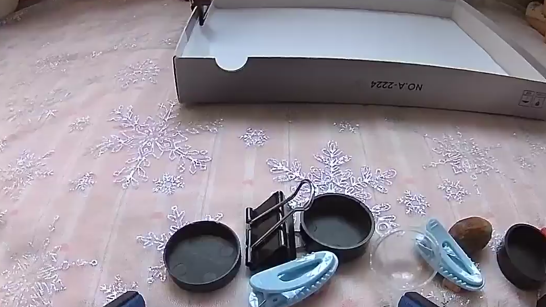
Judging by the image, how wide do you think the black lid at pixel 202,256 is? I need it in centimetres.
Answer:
3.4 centimetres.
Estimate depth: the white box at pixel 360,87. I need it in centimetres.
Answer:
24.8 centimetres.
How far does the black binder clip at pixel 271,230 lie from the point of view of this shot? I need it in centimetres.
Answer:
16.8 centimetres.
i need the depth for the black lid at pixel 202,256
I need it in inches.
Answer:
6.6 inches.
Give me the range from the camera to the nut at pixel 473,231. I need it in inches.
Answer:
6.5 inches.
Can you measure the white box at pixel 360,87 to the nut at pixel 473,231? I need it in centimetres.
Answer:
12.8 centimetres.
